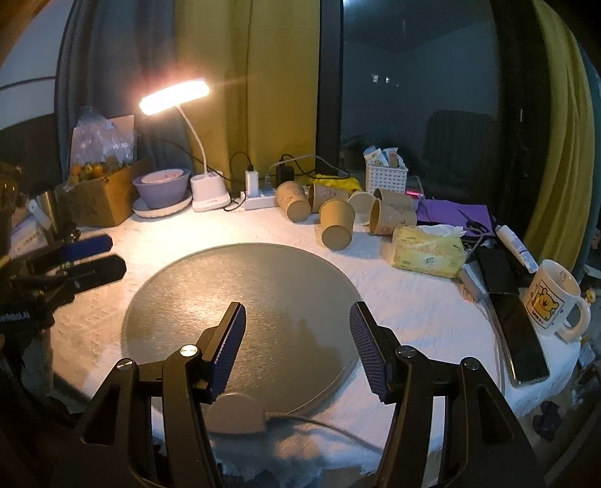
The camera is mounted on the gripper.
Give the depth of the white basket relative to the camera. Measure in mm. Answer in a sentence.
The camera is 498 mm from the white basket.

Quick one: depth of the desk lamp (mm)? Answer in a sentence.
I'd say 563 mm.

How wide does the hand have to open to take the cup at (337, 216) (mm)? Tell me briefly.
56 mm wide.

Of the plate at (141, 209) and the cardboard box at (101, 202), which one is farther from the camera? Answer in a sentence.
The more distant is the plate.

